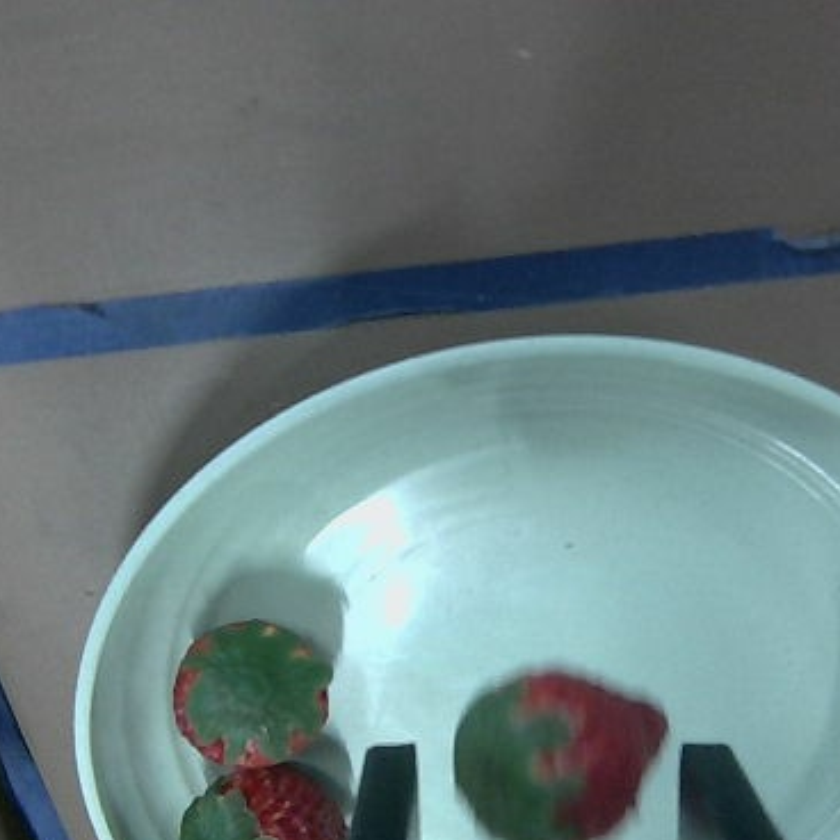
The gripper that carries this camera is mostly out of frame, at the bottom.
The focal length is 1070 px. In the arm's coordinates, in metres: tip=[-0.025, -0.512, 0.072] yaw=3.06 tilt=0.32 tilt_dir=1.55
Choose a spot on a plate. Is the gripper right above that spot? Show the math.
Plate: pixel (679, 523)
Going straight down, the gripper lands at: (553, 801)
Gap right in the image: about 0.028 m
Gap up in the image: about 0.009 m
Image right, in the arm's axes = (cos(yaw), sin(yaw)) = (cos(3.06), sin(3.06)) = (-0.997, 0.082)
Image up, in the arm's axes = (-sin(yaw), cos(yaw)) = (-0.082, -0.997)
Move = gap right * image right + gap up * image up = 0.028 * (-0.997, 0.082) + 0.009 * (-0.082, -0.997) = (-0.029, -0.007) m
New position = tip + move = (-0.025, -0.512) + (-0.029, -0.007) = (-0.054, -0.519) m
Length of the move = sqrt((-0.029)^2 + (-0.007)^2) = 0.030 m
Lined up (within 0.02 m)? 0.030 >= 0.02, so no
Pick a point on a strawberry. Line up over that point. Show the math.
Strawberry: pixel (558, 749)
Going straight down, the gripper lands at: (553, 801)
Gap right in the image: about 0.000 m
Gap up in the image: about 0.008 m
Image right, in the arm's axes = (cos(yaw), sin(yaw)) = (cos(3.06), sin(3.06)) = (-0.997, 0.082)
Image up, in the arm's axes = (-sin(yaw), cos(yaw)) = (-0.082, -0.997)
Move = gap right * image right + gap up * image up = 0.000 * (-0.997, 0.082) + 0.008 * (-0.082, -0.997) = (-0.001, -0.008) m
New position = tip + move = (-0.025, -0.512) + (-0.001, -0.008) = (-0.026, -0.520) m
Length of the move = sqrt((-0.001)^2 + (-0.008)^2) = 0.008 m
Already lined up (within 0.02 m)? 0.008 < 0.02, so yes
